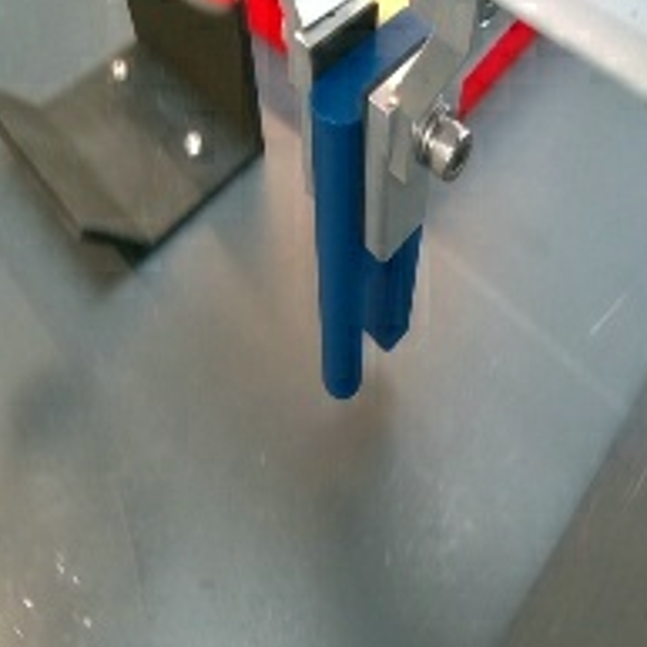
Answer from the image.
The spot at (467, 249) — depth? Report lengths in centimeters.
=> 26.4
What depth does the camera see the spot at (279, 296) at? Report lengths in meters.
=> 0.256
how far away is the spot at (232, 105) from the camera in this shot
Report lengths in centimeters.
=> 28.8
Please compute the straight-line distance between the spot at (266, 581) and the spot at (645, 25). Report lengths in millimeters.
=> 182
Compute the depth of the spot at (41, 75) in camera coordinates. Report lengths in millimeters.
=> 340
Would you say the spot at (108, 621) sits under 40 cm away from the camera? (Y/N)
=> Y.
